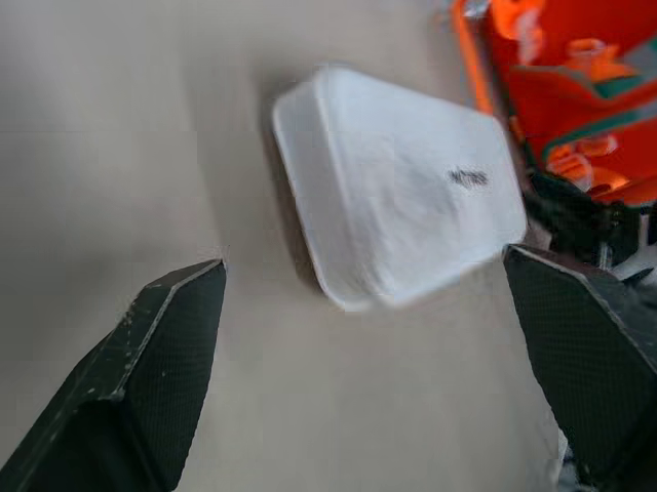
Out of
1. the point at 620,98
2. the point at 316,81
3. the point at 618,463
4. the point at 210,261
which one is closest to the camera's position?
the point at 618,463

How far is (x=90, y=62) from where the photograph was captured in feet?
0.372

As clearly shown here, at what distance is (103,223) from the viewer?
10.5cm

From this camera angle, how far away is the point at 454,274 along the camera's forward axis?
6.88 inches

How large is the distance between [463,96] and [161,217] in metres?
0.291

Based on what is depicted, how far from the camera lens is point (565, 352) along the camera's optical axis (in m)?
0.074

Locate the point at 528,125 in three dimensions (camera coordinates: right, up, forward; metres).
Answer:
(0.187, 0.115, 0.376)

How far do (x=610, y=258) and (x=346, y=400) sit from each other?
30.6 centimetres

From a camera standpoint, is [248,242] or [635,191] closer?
[248,242]

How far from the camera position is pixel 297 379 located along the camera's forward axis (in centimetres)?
14.2

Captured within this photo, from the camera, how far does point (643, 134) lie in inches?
13.05

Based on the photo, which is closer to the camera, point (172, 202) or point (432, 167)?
point (172, 202)

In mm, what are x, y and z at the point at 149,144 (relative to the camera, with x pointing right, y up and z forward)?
(-54, 31, 121)

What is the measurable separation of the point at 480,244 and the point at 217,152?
0.133 meters

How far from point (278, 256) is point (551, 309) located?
95 millimetres

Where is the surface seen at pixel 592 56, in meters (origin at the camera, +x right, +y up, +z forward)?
(0.214, 0.155, 0.323)

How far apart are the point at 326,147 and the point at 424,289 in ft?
0.214

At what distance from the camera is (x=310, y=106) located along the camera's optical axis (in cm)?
14.2

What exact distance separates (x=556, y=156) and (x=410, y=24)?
18.9cm

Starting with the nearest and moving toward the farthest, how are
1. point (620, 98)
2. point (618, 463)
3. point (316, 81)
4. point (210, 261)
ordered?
point (618, 463)
point (210, 261)
point (316, 81)
point (620, 98)

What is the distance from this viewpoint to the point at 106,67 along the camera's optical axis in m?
0.116

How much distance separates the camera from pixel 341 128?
0.141 metres
